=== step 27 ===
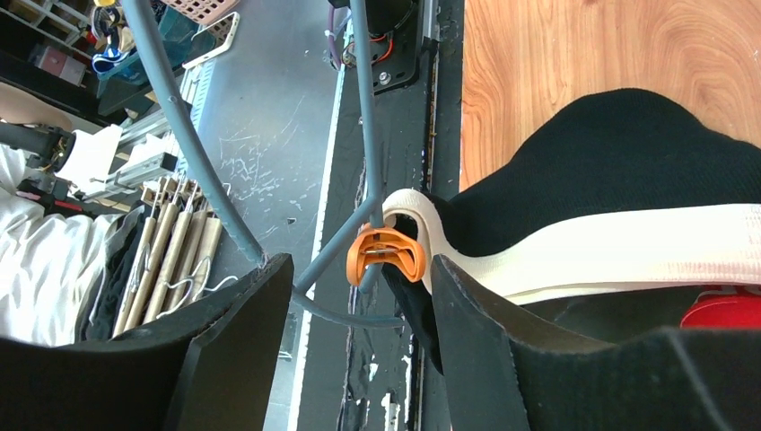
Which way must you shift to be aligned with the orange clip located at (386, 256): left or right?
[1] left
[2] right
[2] right
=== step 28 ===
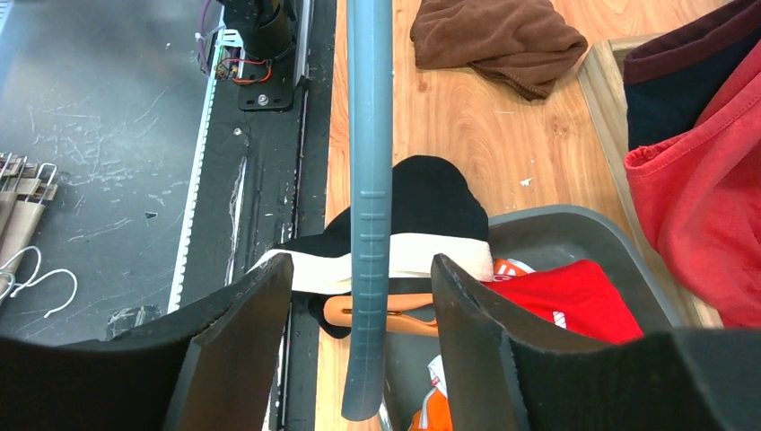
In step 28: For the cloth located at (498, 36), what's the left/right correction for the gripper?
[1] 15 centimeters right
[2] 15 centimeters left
[1] 15 centimeters right
